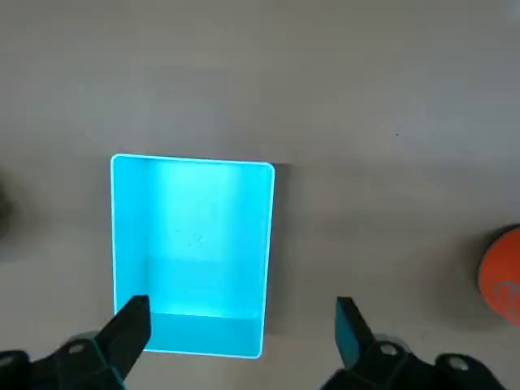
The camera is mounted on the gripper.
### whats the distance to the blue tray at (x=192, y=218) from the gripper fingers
43.5 cm in a straight line.

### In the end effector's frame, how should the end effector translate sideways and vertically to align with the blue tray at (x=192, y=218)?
Shift 12.5 cm left and 3.8 cm down.

